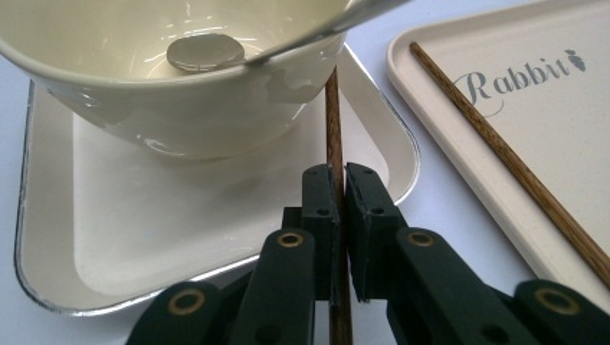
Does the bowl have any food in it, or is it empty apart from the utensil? The bowl has no food in it, just the utensil.
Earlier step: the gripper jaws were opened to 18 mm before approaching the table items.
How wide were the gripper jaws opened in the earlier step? The jaws were opened to 18 mm.
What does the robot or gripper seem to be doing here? It seems to be picking up or placing a thin brown stick that looks like a chopstick.
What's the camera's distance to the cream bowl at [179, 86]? That's 77 millimetres.
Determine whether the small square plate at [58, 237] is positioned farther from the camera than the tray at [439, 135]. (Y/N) N
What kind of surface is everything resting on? A plain, pale bluish-white surface
